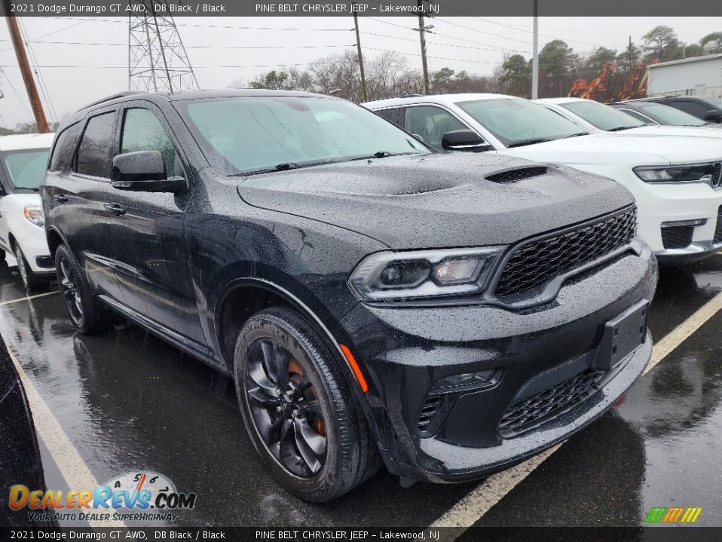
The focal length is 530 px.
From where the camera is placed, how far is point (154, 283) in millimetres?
3101

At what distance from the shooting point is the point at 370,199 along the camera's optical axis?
2.09m

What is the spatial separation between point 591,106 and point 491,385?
7.20m

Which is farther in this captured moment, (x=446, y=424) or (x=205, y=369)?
(x=205, y=369)

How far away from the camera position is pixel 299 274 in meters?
2.02

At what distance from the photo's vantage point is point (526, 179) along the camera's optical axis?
2.43 meters

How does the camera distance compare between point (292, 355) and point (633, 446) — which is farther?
point (633, 446)

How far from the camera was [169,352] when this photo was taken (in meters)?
4.25

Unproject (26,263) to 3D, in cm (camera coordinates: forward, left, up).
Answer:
(633, 399, 9)

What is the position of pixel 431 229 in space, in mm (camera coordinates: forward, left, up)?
(1866, -247, 145)

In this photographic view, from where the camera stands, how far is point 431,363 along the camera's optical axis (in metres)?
1.73

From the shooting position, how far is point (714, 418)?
272 centimetres

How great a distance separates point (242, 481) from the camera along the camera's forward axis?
2.53 metres

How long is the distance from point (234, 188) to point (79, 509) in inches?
64.1

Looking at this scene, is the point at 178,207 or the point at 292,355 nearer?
the point at 292,355

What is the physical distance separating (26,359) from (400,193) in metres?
3.82

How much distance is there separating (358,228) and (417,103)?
4.50 meters

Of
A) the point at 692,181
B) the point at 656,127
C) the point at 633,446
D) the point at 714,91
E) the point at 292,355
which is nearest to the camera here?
the point at 292,355

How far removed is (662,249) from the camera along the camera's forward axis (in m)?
4.03

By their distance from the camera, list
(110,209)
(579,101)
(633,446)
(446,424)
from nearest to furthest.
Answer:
1. (446,424)
2. (633,446)
3. (110,209)
4. (579,101)

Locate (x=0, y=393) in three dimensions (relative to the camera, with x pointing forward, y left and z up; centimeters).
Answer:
(159, 108, -37)

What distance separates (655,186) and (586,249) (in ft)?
7.84

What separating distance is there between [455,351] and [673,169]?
3.34 m
